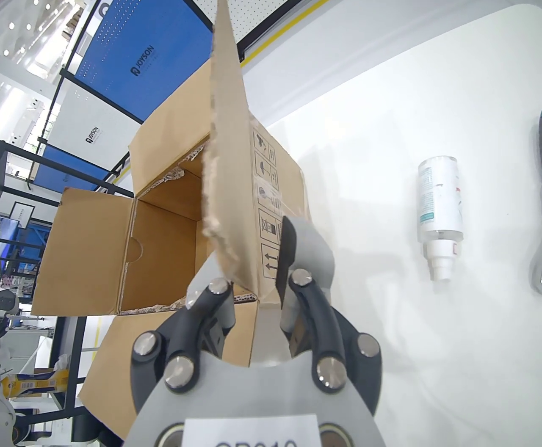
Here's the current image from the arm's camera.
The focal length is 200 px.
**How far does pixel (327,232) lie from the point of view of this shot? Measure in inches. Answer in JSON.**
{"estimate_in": 12.5}

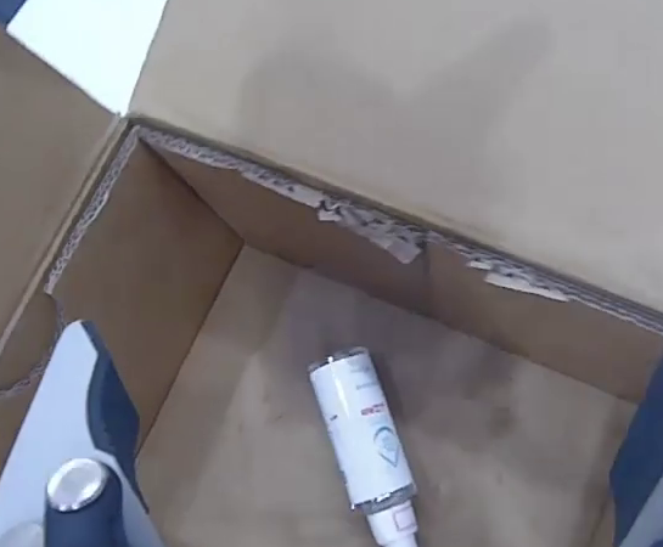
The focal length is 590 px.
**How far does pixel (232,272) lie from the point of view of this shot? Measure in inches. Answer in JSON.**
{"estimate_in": 16.3}

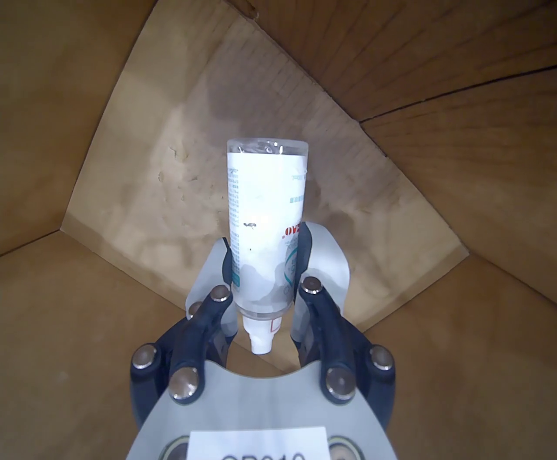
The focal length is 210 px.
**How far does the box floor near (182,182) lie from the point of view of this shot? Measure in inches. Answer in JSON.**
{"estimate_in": 6.3}

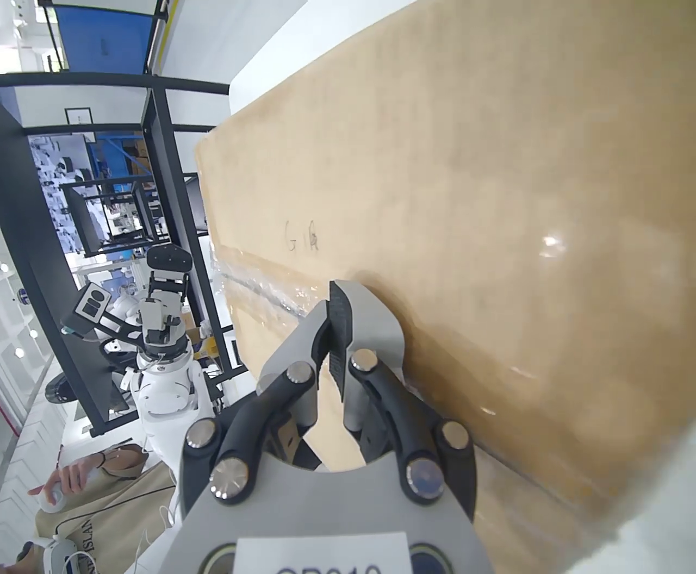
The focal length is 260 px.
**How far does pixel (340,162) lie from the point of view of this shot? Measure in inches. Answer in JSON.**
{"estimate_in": 3.9}

